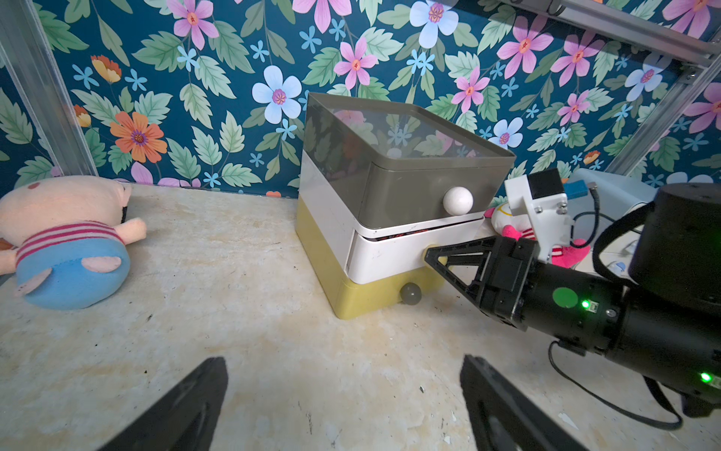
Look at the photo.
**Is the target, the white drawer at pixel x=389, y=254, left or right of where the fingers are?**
right

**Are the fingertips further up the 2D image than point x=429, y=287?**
no

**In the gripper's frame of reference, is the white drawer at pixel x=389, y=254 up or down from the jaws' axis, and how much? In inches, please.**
down 2.5 inches

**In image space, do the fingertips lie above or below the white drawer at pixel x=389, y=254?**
below

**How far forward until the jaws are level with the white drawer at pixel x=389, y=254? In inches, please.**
6.9 inches

